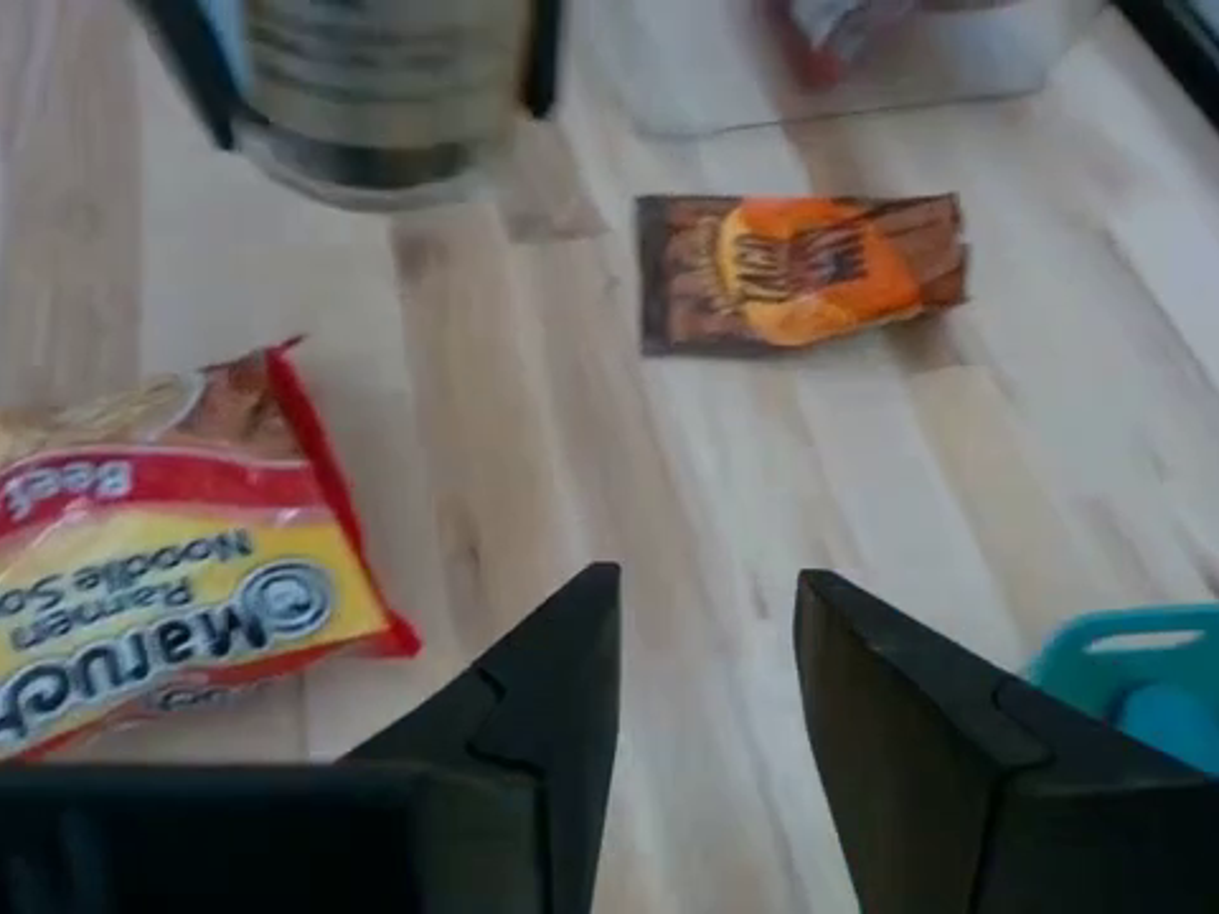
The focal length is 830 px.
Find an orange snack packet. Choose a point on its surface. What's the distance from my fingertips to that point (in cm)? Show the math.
Where the fingertips would meet: pixel (716, 599), depth ≈ 10.9 cm
Orange snack packet: pixel (801, 262), depth ≈ 32.0 cm
Ahead = object depth − fingertip depth = 32.0 − 10.9 = 21.1 cm
Right of the fingertips ≈ 5.4 cm
Down from the fingertips ≈ -9.5 cm
Distance = √(ahead² + right² + down²) = √(21.1² + 5.4² + (-9.5)²) = 23.8 cm
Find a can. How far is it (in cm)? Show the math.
Pixel: (384, 92)
Opposite edges: (247, 104), (514, 104)
Size in the image = 514 − 247 = 267 px
Physical size ≈ 4.9 cm
Depth = focal length × physical size / size in the image = 830 × 4.9 / 267 = 15.2 cm
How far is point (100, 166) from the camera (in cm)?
31.2
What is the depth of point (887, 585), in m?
0.270
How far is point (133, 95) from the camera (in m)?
0.331
